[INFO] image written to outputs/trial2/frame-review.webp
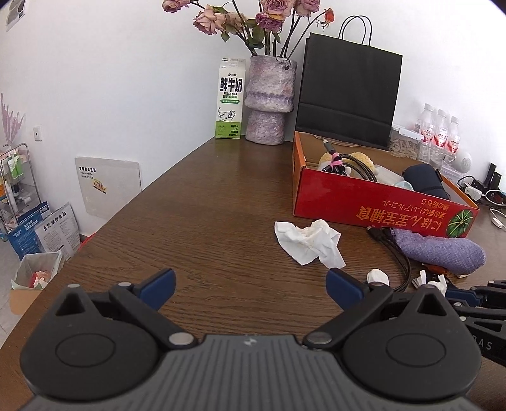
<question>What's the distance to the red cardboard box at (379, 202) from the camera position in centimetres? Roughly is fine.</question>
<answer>It's 28 centimeters away.</answer>
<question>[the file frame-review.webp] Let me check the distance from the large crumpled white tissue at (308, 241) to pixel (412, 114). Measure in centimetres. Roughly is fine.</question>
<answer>Somewhere around 65 centimeters.</answer>
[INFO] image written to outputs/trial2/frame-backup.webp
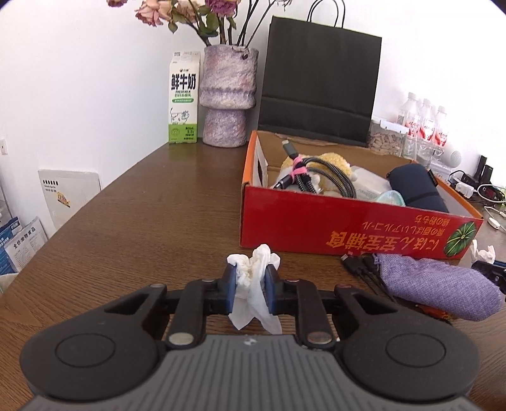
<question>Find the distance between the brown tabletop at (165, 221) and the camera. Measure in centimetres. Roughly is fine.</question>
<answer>Around 27 centimeters.</answer>
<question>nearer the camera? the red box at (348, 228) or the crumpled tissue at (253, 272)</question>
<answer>I'd say the crumpled tissue.</answer>
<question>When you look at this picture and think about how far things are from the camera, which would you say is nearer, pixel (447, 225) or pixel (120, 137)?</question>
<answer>I'd say pixel (447, 225).</answer>
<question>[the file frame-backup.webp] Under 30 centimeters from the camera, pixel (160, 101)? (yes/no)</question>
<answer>No</answer>
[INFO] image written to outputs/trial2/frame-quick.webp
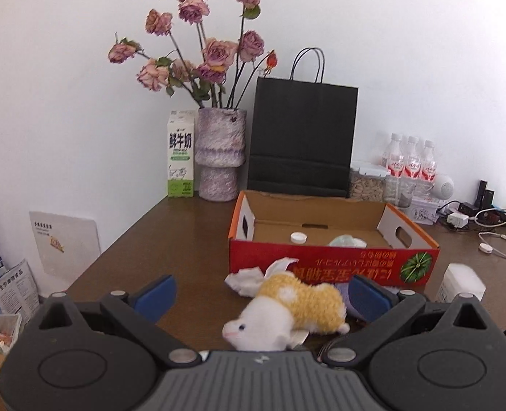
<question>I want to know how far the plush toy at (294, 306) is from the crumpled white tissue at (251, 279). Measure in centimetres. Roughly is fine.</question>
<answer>Roughly 7 centimeters.</answer>
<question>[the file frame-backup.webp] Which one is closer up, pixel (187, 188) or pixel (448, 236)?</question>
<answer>It's pixel (448, 236).</answer>
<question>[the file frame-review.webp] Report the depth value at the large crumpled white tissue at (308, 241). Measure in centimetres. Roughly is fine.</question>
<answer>Maybe 24 centimeters.</answer>
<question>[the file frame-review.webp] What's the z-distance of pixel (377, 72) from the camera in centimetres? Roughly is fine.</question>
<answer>About 46 centimeters from the camera.</answer>
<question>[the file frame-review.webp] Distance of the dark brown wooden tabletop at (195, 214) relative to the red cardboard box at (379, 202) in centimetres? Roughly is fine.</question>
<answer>They're about 24 centimeters apart.</answer>
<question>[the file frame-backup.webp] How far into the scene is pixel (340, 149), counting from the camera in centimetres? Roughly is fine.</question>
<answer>Roughly 39 centimeters from the viewpoint.</answer>
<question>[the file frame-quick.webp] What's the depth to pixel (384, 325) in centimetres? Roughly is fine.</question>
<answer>Approximately 7 centimeters.</answer>
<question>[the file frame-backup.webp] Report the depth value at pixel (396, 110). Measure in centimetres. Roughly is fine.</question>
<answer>Around 53 centimeters.</answer>
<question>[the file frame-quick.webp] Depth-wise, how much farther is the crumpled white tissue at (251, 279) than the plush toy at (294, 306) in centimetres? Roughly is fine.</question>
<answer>The gap is 6 centimeters.</answer>
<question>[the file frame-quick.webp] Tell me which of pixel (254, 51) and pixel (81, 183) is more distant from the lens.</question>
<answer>pixel (81, 183)</answer>
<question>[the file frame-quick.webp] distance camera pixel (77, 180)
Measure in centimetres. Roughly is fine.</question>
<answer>I'd estimate 84 centimeters.</answer>
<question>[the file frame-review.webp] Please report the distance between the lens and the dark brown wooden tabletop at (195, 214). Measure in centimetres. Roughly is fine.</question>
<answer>The depth is 30 centimeters.</answer>
